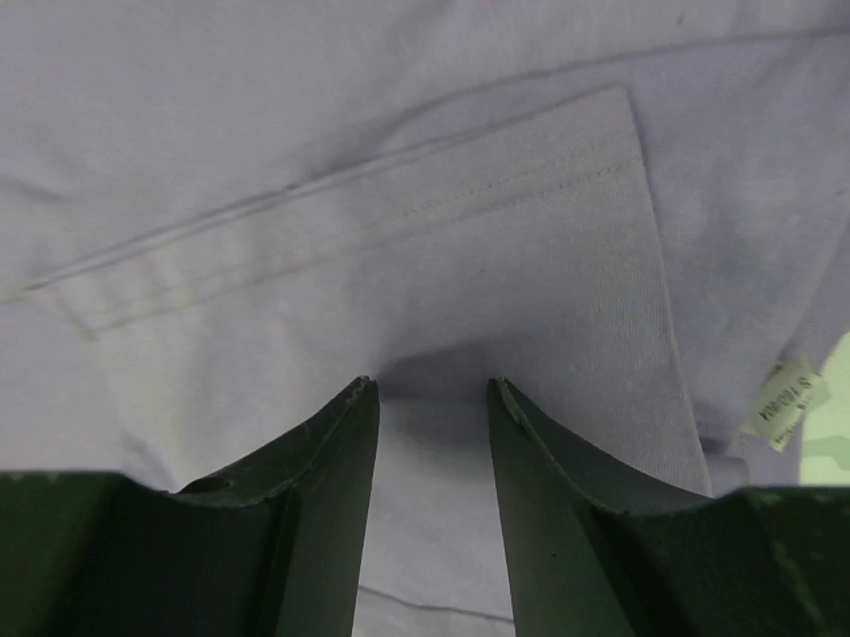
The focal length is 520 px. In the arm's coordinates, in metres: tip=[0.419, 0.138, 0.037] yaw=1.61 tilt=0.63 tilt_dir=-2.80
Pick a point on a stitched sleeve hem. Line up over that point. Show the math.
Stitched sleeve hem: pixel (399, 219)
Where the gripper would land: (449, 359)
Gap right in the image ~ -0.015 m
Gap up in the image ~ 0.046 m
Image right, in the arm's axes = (cos(yaw), sin(yaw)) = (cos(1.61), sin(1.61)) = (-0.039, 0.999)
Image up, in the arm's axes = (-sin(yaw), cos(yaw)) = (-0.999, -0.039)
Move = gap right * image right + gap up * image up = -0.015 * (-0.039, 0.999) + 0.046 * (-0.999, -0.039) = (-0.045, -0.017) m
Goal = tip + move = (0.419, 0.138) + (-0.045, -0.017) = (0.374, 0.121) m
Distance to move = sqrt((-0.045)**2 + (-0.017)**2) = 0.048 m
Lined up before the move (within 0.02 m)? 0.048 >= 0.02, so no
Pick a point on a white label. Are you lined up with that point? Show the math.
White label: pixel (784, 405)
Where the gripper would land: (449, 359)
Gap right in the image ~ 0.104 m
Gap up in the image ~ -0.008 m
Image right, in the arm's axes = (cos(yaw), sin(yaw)) = (cos(1.61), sin(1.61)) = (-0.039, 0.999)
Image up, in the arm's axes = (-sin(yaw), cos(yaw)) = (-0.999, -0.039)
Move = gap right * image right + gap up * image up = 0.104 * (-0.039, 0.999) + (-0.008) * (-0.999, -0.039) = (0.004, 0.104) m
Goal = tip + move = (0.419, 0.138) + (0.004, 0.104) = (0.423, 0.242) m
Distance to move = sqrt(0.004**2 + 0.104**2) = 0.104 m
Lined up (within 0.02 m)? 0.104 >= 0.02, so no
